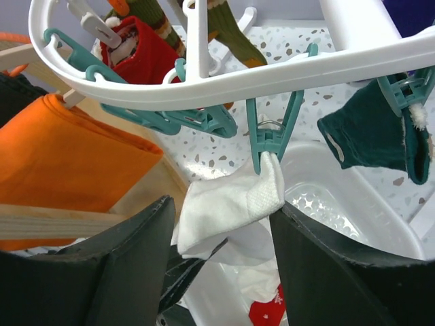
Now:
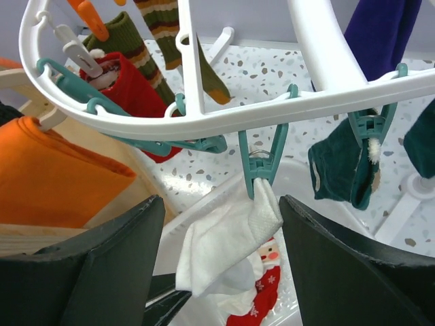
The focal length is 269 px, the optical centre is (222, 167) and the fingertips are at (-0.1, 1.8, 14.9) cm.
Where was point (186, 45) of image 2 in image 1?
[192, 9]
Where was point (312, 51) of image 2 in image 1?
[335, 7]
